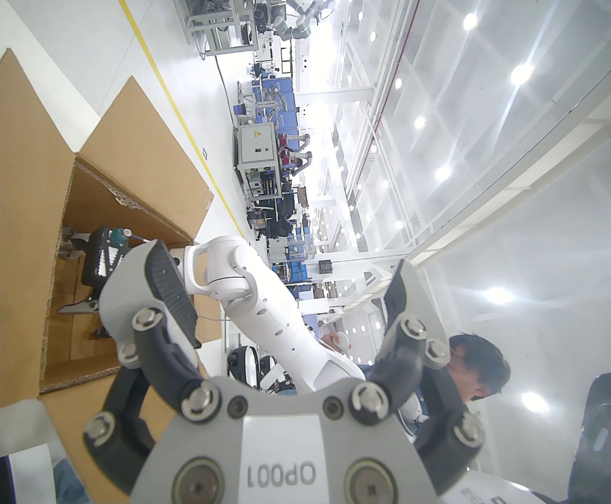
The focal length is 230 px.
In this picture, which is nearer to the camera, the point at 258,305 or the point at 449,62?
the point at 258,305

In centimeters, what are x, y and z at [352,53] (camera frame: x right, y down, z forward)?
(175.0, -558.1, 616.2)

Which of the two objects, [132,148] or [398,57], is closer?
[132,148]

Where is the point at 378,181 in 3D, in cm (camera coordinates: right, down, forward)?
(237.5, -188.5, 617.4)

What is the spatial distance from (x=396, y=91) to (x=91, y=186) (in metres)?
6.716

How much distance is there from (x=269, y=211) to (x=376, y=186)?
3.128m

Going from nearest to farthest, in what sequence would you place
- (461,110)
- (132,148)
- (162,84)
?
(132,148) → (162,84) → (461,110)

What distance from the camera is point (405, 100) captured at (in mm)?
4914

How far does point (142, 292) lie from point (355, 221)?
7.410 meters

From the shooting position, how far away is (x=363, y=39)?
5837mm

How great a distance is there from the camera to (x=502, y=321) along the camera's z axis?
3.090 metres

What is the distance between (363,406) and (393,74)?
271.92 inches

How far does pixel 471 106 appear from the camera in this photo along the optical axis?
3343 mm

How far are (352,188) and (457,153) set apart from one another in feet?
11.497

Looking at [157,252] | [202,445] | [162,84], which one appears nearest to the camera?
[202,445]

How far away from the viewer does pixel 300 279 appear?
6.201m

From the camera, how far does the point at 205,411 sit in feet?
0.201

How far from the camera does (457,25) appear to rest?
10.999 feet

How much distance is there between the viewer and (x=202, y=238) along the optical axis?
2.472 m

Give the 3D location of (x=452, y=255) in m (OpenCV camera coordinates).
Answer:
(2.984, 0.081, 4.129)

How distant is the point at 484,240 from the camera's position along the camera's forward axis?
3420 mm

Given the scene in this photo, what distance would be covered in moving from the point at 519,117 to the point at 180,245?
403.0 cm
